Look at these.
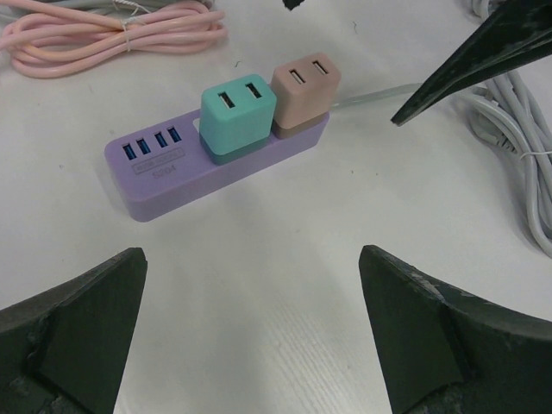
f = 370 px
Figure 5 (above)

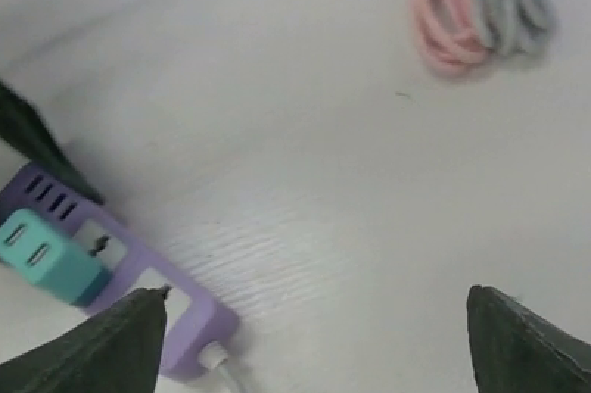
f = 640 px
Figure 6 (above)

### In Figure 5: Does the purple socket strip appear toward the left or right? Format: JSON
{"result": "left"}

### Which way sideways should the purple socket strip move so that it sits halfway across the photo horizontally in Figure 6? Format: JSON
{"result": "right"}

